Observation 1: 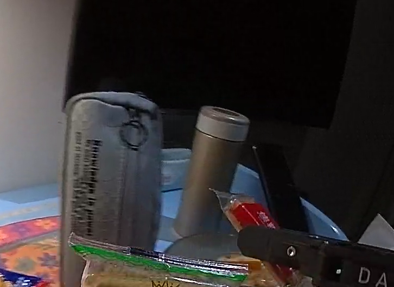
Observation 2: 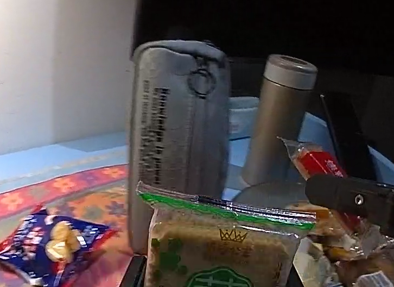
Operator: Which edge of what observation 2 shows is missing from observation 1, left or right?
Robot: left
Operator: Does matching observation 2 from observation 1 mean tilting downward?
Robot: yes
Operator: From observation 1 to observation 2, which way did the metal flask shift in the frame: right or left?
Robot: right
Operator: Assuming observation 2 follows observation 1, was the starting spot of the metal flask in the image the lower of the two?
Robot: yes
